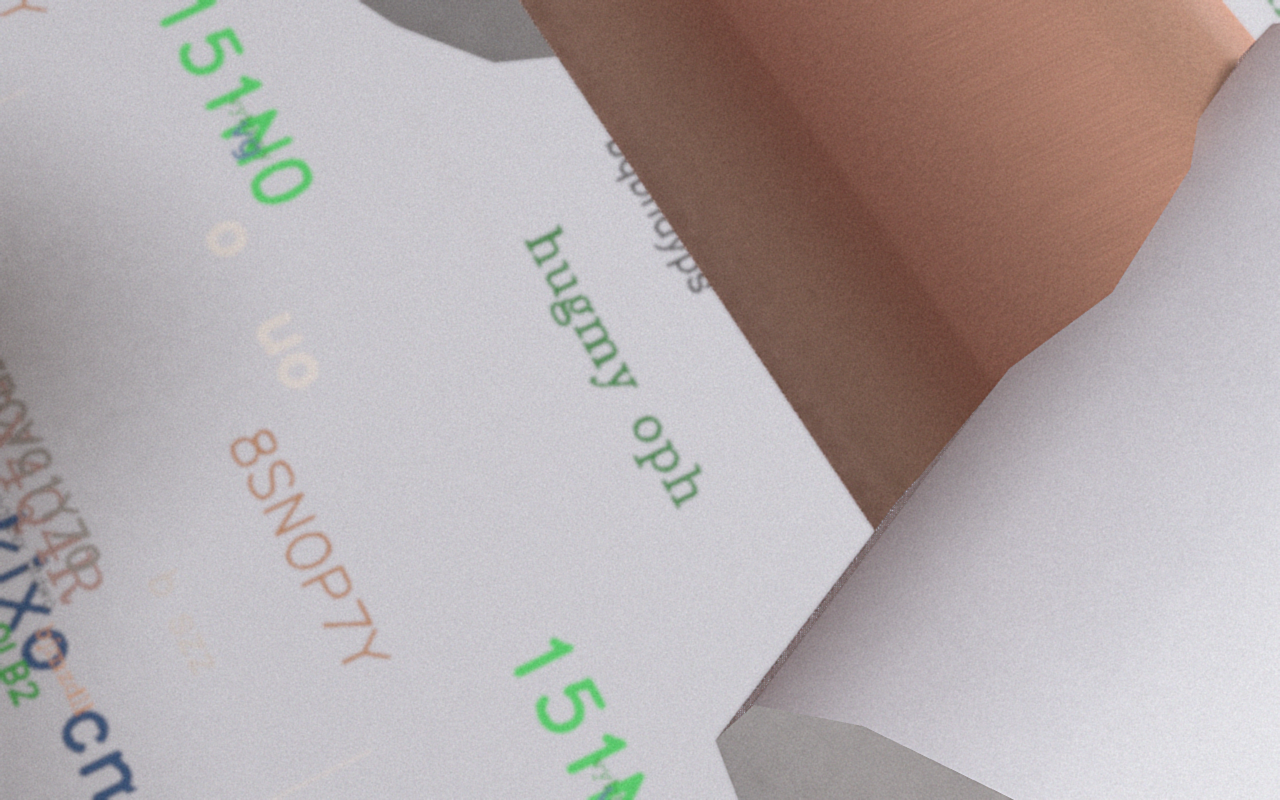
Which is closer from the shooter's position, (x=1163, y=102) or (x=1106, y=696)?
(x=1106, y=696)

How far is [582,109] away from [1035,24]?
374 millimetres

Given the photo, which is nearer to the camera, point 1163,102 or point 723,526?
point 1163,102

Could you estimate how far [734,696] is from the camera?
0.767m

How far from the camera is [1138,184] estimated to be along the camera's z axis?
0.436 m

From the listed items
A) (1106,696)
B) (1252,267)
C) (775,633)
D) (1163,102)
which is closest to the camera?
(1106,696)

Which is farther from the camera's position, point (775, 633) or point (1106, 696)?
point (775, 633)

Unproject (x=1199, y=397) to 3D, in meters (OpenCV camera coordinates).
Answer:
(0.060, 0.000, 0.407)

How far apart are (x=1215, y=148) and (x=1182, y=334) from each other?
0.032 m

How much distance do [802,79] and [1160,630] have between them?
9.9 cm

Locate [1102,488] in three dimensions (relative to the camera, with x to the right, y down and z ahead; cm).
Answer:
(4.9, 0.9, 40.4)

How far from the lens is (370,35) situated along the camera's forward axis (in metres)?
0.828

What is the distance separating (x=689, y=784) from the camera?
760mm

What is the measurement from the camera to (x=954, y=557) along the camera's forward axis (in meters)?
0.409

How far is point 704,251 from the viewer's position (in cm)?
48.0

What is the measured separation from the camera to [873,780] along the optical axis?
409 millimetres

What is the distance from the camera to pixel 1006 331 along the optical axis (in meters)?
0.433

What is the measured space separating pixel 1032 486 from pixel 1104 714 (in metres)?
0.032

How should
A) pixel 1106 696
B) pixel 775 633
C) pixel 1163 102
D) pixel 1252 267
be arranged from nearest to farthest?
pixel 1106 696 < pixel 1252 267 < pixel 1163 102 < pixel 775 633

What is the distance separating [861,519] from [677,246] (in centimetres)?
7.3

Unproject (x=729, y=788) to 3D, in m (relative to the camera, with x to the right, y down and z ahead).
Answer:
(0.018, 0.078, 0.759)

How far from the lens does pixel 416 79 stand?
0.824 meters

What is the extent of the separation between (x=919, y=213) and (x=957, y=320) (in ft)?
0.050
